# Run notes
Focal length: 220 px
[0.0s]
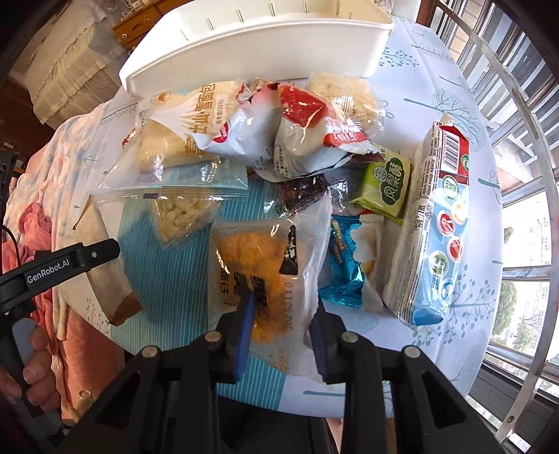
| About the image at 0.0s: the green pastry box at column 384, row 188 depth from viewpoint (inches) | 6.2 |
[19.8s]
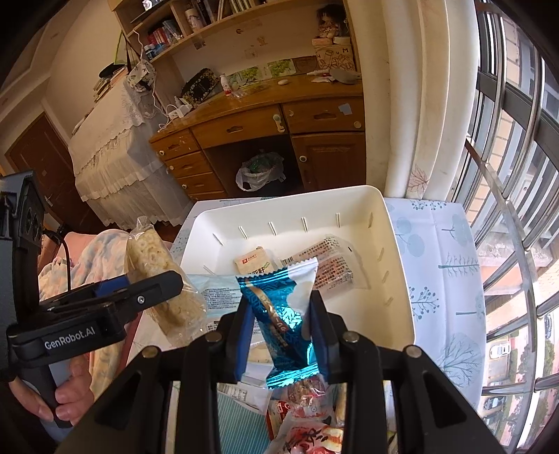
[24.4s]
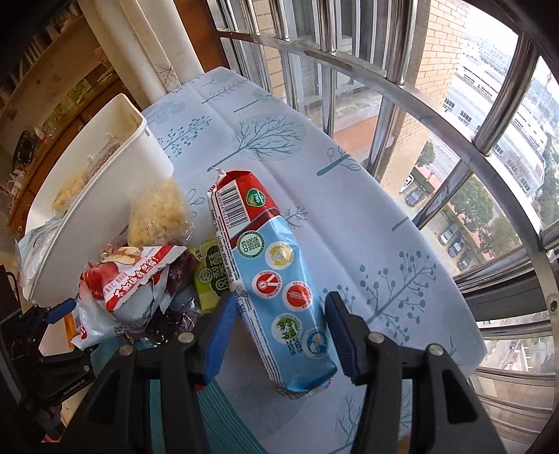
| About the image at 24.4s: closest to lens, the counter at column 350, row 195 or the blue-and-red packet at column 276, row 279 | blue-and-red packet |
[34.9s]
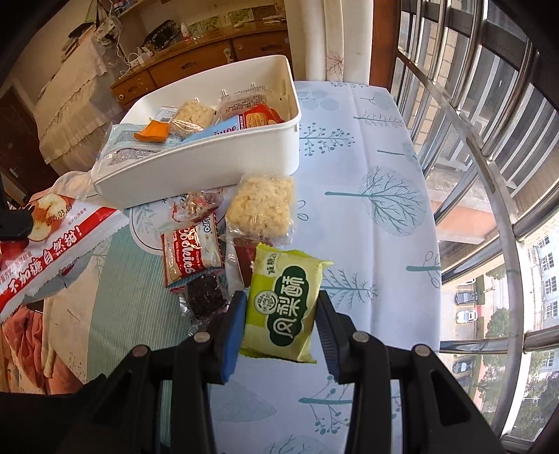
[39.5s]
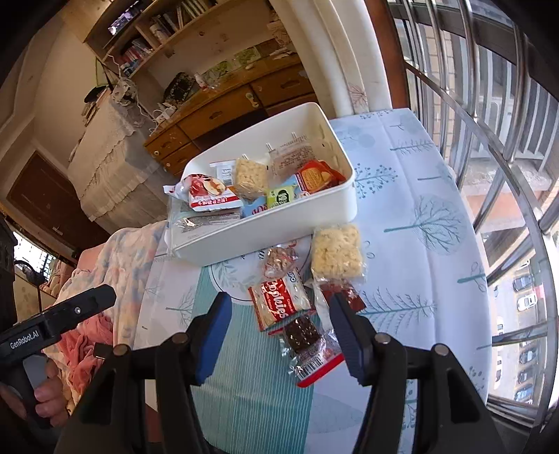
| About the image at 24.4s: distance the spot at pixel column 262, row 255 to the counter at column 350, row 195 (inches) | 4.5 |
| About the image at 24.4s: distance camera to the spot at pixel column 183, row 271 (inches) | 6.4 |
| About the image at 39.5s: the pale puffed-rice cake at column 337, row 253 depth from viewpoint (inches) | 9.6 |
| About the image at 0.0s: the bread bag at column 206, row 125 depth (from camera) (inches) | 5.9 |
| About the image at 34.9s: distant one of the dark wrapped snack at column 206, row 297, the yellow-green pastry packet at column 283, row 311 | dark wrapped snack |
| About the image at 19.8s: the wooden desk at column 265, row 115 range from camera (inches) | 31.1 |
